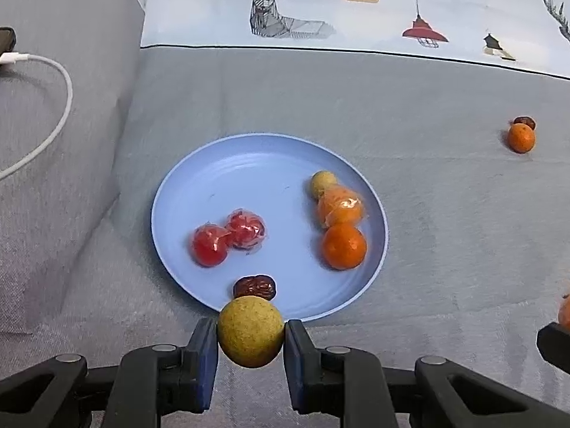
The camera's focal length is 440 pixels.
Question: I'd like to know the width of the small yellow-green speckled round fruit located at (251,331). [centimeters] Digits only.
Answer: 2.1

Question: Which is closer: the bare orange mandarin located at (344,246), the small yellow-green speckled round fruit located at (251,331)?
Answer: small yellow-green speckled round fruit

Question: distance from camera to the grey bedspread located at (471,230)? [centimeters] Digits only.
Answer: 39.9

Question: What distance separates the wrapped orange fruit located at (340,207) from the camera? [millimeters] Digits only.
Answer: 369

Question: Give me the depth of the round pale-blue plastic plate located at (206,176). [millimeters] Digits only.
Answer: 408

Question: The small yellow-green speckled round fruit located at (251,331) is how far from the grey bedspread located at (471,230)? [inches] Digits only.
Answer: 13.5

